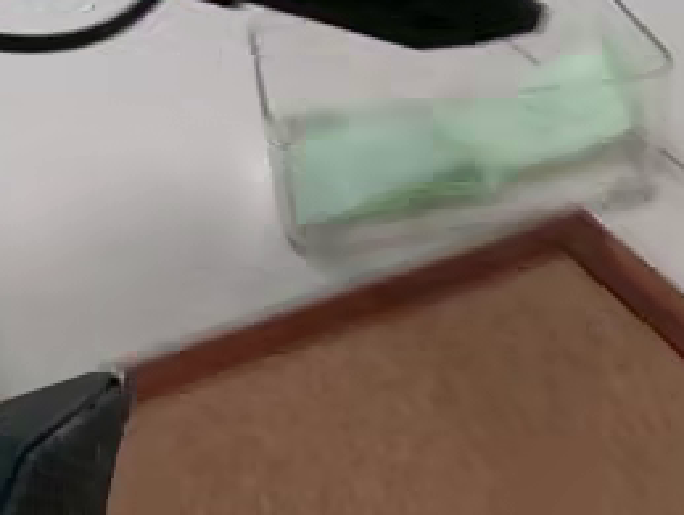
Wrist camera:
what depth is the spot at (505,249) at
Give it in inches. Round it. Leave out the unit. 14
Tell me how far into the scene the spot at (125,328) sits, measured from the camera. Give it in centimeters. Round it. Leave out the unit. 35
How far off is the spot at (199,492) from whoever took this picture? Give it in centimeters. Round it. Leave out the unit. 28
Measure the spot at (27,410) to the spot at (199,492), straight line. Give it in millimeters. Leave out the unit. 200
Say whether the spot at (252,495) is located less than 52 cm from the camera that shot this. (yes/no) Yes.
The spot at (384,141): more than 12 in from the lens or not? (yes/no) Yes.
